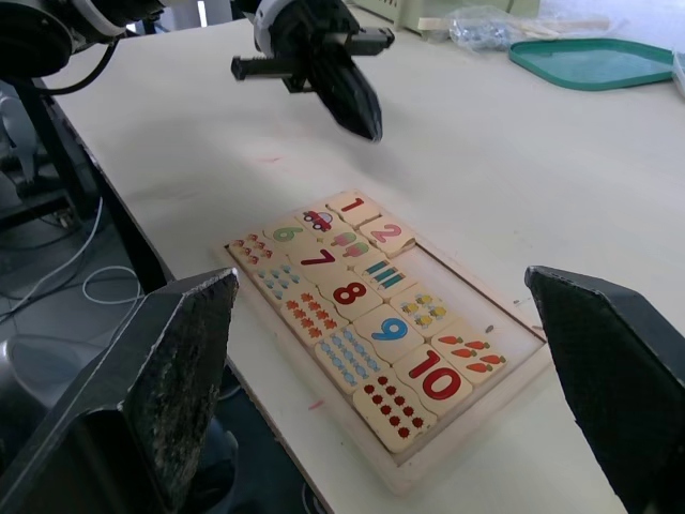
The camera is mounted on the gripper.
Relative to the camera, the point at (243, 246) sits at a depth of 290 millimetres.
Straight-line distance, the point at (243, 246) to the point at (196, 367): 219 millimetres.
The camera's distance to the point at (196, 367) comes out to 76 millimetres.
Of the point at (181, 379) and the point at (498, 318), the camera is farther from the point at (498, 318).
